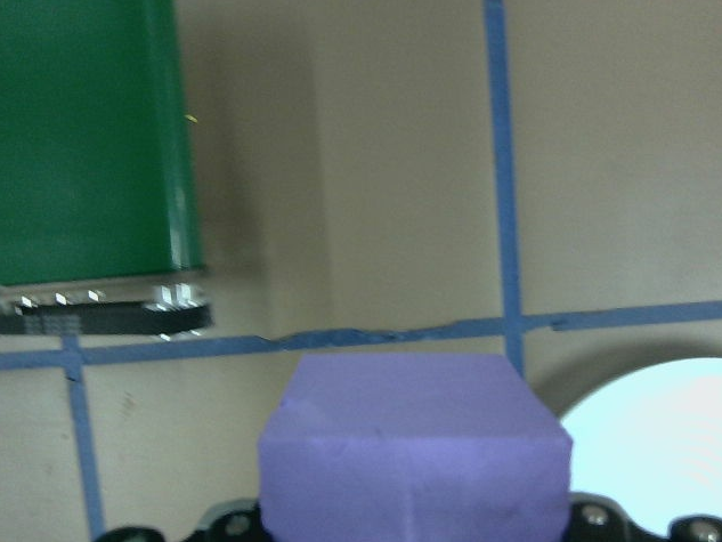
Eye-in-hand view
If you measured straight from pixel (x=142, y=438) to the purple block at (x=413, y=460) with a ruler, what would you get?
27.2 cm.
Pixel (x=672, y=444) and pixel (x=301, y=499): which of them is farther from the lens?
Pixel (x=672, y=444).
Tell me the distance between the camera and the purple block at (x=413, y=460).
11.1 cm.
i need the depth for pixel (x=228, y=495)
33.2 cm.
